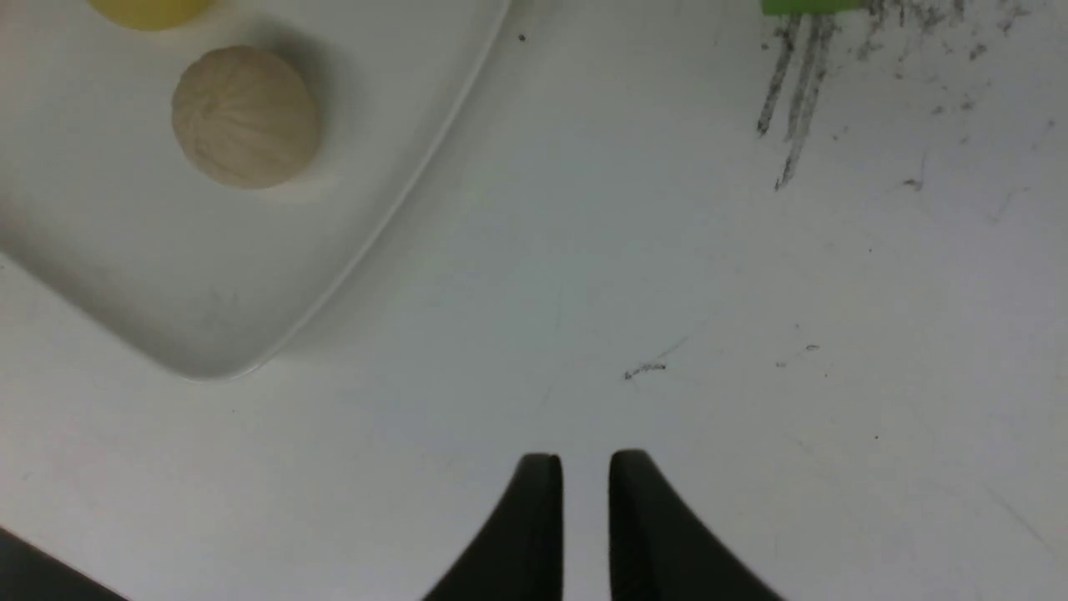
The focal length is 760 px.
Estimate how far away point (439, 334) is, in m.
0.304
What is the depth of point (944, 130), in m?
0.285
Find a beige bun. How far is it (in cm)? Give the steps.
Position in the image: (245, 117)
Opposite edges: (188, 158), (303, 80)
Apparent size = sqrt((303 - 188)**2 + (158 - 80)**2) = 139 px
Actual size ~ 5.1 cm
Depth = focal length * actual size / apparent size = 760 * 5.1 / 139 = 27.9 cm
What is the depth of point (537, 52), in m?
0.302
